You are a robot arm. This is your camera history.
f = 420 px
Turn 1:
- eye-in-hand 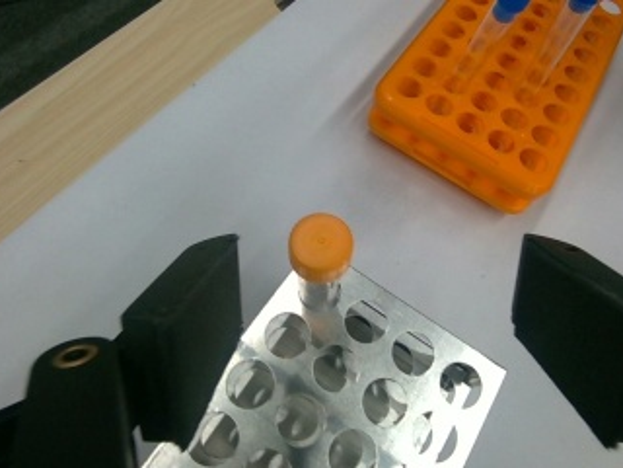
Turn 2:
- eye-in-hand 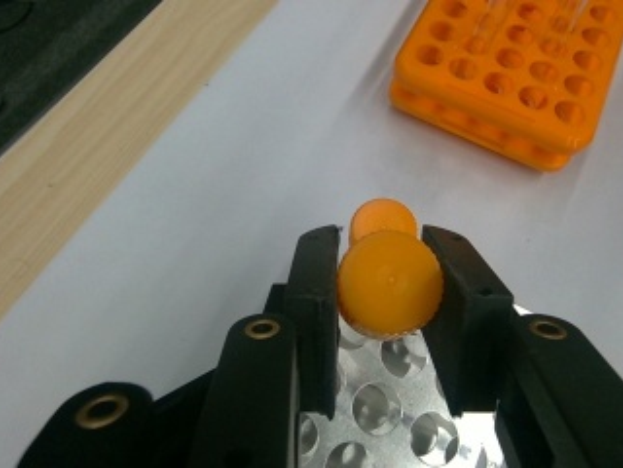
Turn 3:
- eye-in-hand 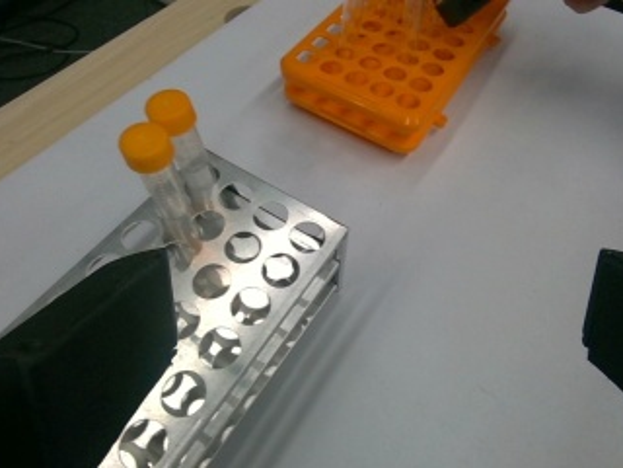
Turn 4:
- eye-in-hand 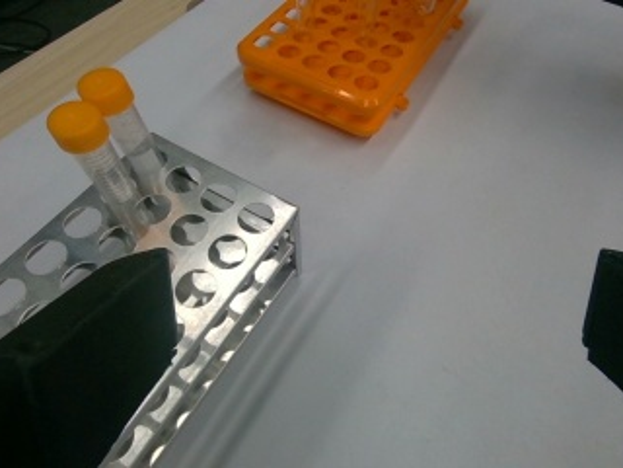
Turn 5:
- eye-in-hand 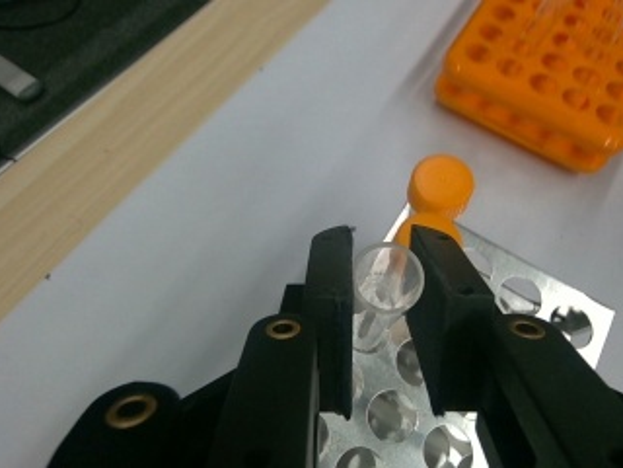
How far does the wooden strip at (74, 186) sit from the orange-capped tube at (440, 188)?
Best guess: 269 mm.
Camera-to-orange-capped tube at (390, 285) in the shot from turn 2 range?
About 82 mm from the camera.
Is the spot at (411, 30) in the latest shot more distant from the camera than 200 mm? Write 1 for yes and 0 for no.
1
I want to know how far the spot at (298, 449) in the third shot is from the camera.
Roughly 237 mm from the viewpoint.
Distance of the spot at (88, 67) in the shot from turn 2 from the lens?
It's roughly 1176 mm from the lens.
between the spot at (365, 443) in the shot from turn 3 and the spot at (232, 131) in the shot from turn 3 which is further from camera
The spot at (232, 131) in the shot from turn 3 is the more distant one.
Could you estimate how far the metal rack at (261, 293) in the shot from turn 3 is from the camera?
Approximately 206 mm.
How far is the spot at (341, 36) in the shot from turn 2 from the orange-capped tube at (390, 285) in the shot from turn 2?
About 288 mm.
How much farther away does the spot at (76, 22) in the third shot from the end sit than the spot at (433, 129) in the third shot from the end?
Roughly 1177 mm farther from the camera.
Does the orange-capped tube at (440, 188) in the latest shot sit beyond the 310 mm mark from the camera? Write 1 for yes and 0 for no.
0
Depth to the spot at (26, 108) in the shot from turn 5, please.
I'd estimate 1152 mm.
